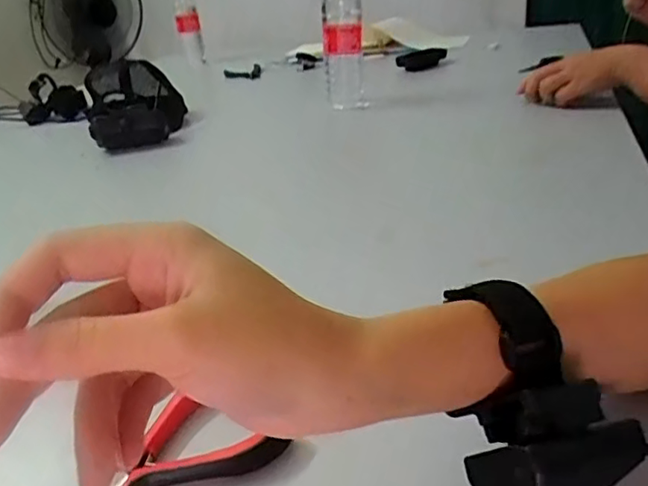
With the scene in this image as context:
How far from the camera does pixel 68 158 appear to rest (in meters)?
0.836

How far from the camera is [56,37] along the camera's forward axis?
2343 mm

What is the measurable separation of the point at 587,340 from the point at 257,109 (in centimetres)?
94.9

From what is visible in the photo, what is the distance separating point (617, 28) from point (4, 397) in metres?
1.072

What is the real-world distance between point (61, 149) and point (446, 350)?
827 millimetres

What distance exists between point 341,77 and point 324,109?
8.3 centimetres

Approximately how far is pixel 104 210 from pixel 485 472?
71.9 cm

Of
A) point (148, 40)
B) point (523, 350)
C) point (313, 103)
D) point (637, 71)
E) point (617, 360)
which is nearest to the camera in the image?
point (523, 350)

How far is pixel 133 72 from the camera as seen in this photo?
36.57 inches

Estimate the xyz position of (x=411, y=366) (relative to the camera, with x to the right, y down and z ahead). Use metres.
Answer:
(0.030, 0.043, 0.194)

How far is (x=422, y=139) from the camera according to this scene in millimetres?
933

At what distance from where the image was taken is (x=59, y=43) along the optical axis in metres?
2.355

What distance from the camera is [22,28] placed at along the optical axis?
7.419 ft

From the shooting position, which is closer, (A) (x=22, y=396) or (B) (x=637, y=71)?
(A) (x=22, y=396)

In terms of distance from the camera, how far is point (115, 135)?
32.57 inches

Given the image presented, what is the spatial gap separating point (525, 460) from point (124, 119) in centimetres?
77.2

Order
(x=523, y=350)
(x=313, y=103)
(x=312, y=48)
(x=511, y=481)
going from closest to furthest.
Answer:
1. (x=511, y=481)
2. (x=523, y=350)
3. (x=313, y=103)
4. (x=312, y=48)

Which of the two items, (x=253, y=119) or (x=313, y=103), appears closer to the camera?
(x=313, y=103)

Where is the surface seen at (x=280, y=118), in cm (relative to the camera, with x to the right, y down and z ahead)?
(-8.5, -24.1, 107.4)

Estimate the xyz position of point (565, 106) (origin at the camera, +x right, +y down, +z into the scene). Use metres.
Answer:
(0.338, -0.190, 0.780)

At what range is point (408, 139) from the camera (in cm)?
94.9

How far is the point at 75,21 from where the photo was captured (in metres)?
2.332
